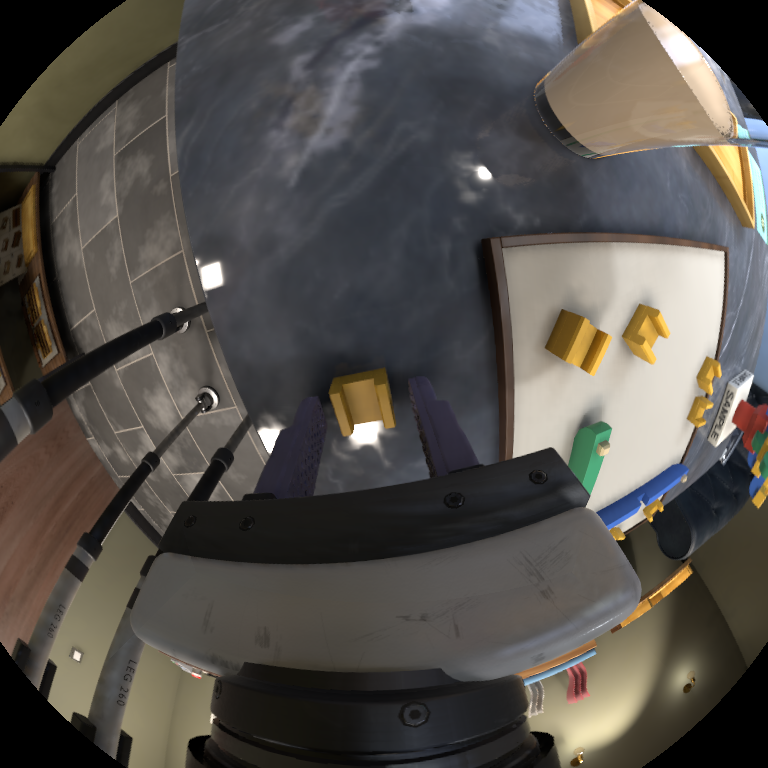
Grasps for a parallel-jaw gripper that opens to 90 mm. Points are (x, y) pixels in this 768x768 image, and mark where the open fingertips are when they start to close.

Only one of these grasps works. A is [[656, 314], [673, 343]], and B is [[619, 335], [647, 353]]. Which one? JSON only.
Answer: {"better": "B", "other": "finger_hits_object"}

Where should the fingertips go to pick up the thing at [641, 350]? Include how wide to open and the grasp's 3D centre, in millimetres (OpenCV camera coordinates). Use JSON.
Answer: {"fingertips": [[622, 359], [656, 306]], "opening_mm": 53, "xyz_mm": [183, -37, 136]}

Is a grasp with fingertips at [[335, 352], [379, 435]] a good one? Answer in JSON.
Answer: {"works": true}

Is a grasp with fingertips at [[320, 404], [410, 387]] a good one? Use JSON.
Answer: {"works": true}

